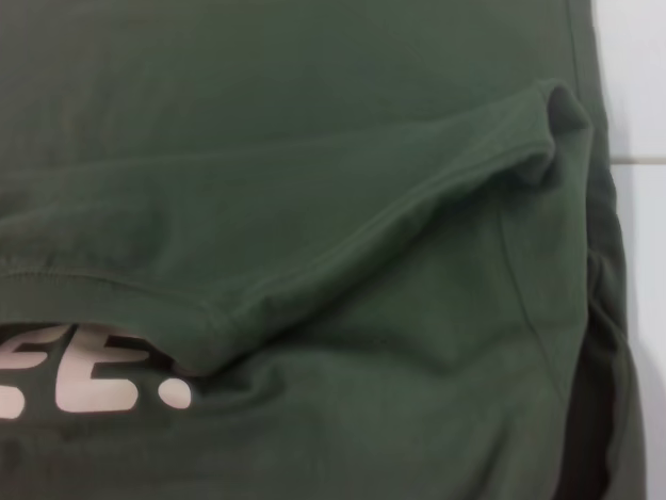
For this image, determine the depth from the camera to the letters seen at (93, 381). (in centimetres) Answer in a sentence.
Measured from the camera, the letters seen at (93, 381) is 27.2 centimetres away.
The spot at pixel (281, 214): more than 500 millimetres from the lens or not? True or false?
false
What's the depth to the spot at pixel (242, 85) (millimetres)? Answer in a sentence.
Measured from the camera, the spot at pixel (242, 85) is 361 millimetres away.
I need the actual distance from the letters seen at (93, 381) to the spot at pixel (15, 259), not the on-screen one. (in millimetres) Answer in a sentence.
The vector from the letters seen at (93, 381) to the spot at pixel (15, 259) has a length of 89 millimetres.
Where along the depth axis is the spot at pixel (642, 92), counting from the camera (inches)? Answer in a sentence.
Seen from the camera, the spot at pixel (642, 92) lies at a depth of 11.8 inches.
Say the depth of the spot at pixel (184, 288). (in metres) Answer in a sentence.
Measured from the camera, the spot at pixel (184, 288) is 0.290 metres away.
